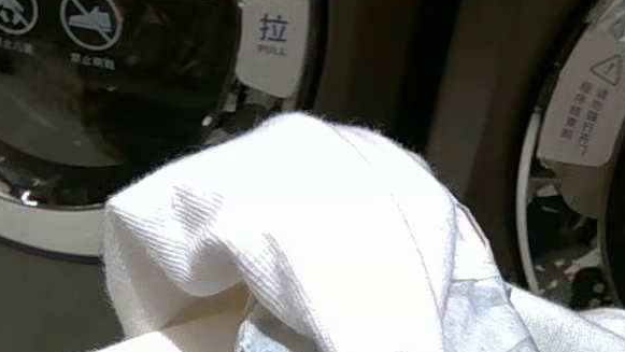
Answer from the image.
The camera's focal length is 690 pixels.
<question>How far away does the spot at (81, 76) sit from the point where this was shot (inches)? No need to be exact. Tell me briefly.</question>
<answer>The camera is separated from the spot at (81, 76) by 25 in.</answer>
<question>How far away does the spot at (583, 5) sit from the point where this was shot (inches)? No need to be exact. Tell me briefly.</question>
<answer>The camera is separated from the spot at (583, 5) by 19 in.</answer>
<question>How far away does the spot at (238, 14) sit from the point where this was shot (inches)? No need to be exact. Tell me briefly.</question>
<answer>The camera is separated from the spot at (238, 14) by 22 in.</answer>
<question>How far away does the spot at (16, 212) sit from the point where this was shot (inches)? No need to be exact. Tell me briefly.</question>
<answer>The camera is separated from the spot at (16, 212) by 28 in.</answer>
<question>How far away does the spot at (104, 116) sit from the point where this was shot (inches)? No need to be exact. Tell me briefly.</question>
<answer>The camera is separated from the spot at (104, 116) by 25 in.</answer>
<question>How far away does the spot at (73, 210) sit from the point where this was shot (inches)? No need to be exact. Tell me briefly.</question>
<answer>The camera is separated from the spot at (73, 210) by 27 in.</answer>
